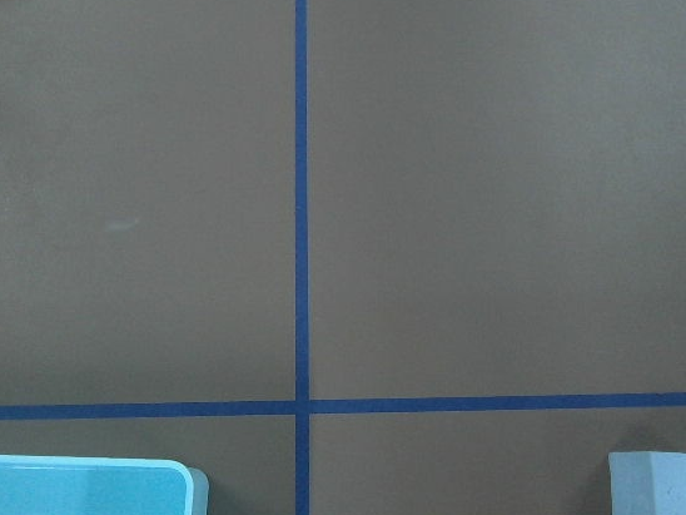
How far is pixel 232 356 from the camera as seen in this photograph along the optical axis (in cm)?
43.9

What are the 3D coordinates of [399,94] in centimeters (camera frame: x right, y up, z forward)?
(4.9, 14.1, 51.0)

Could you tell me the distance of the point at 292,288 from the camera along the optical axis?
0.46 metres

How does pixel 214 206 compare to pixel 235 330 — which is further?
pixel 214 206

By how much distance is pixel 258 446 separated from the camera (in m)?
0.42

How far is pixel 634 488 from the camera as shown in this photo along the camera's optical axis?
1.280 ft

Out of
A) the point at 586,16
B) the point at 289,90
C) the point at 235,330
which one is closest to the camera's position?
the point at 235,330

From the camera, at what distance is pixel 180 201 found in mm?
474

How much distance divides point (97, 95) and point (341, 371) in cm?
31.3

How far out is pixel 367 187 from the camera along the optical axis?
0.48 meters

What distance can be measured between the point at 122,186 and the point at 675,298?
1.493ft

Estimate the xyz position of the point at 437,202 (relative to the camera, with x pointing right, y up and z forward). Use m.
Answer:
(0.078, 0.045, 0.482)

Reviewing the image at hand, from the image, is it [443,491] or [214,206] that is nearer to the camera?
[443,491]

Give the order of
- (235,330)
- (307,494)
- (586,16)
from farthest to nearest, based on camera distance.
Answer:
(586,16)
(235,330)
(307,494)

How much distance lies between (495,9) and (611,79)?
12.2 cm

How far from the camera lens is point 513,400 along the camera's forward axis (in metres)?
0.44

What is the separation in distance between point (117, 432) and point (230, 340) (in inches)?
4.14

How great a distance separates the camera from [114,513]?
40.1cm

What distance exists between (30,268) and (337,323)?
24.4 centimetres

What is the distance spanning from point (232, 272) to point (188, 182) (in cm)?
8.6

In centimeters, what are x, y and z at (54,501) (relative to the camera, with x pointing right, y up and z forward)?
(-20.4, -17.2, 40.2)

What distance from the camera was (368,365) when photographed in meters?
0.44

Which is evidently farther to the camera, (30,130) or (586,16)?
(586,16)
